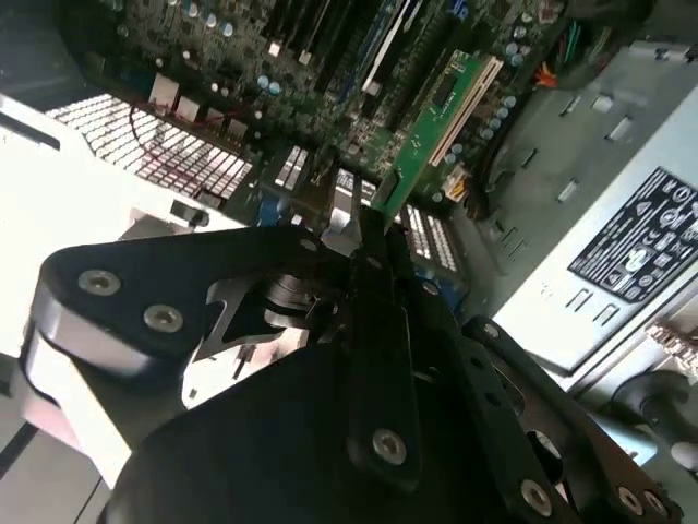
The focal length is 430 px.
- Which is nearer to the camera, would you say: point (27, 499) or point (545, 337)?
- Point (545, 337)
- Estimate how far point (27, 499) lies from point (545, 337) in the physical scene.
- 205.1 cm
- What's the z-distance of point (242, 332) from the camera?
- 10.5 cm
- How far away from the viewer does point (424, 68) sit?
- 31.5 cm
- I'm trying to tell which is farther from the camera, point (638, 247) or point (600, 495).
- Point (638, 247)
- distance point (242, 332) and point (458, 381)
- 5.1 cm
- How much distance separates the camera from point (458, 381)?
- 8.8 cm
